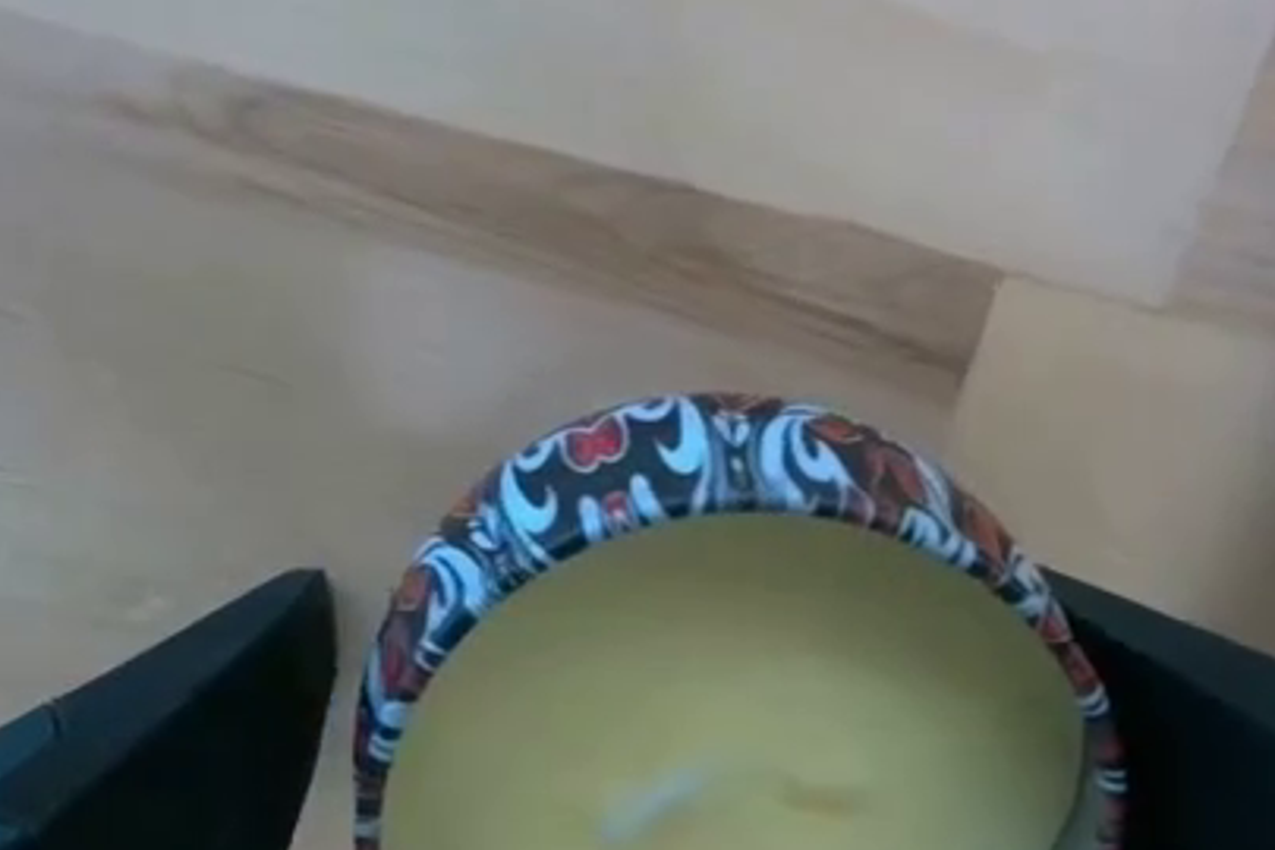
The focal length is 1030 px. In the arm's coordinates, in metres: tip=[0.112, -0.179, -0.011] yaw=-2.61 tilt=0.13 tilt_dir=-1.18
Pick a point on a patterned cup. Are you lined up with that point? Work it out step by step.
Patterned cup: at (738, 719)
Where the gripper would land: (690, 627)
Offset right in the picture ≈ 0.001 m
Offset up in the picture ≈ 0.005 m, ignoring height (the point only appears below the landing spot because of the viewpoint)
Picture right, in the arm's axes = (cos(yaw), sin(yaw)) = (cos(-2.61), sin(-2.61)) = (-0.862, -0.507)
Picture up, in the arm's axes = (-sin(yaw), cos(yaw)) = (0.507, -0.862)
Move = offset right × picture right + offset up × picture up = 0.001 × (-0.862, -0.507) + 0.005 × (0.507, -0.862) = (0.002, -0.005) m
Goal = tip + move = (0.112, -0.179) + (0.002, -0.005) = (0.114, -0.184) m
Distance to move = √(0.002² + (-0.005)²) = 0.005 m
Lined up (within 0.02 m)? 0.005 < 0.02, so yes
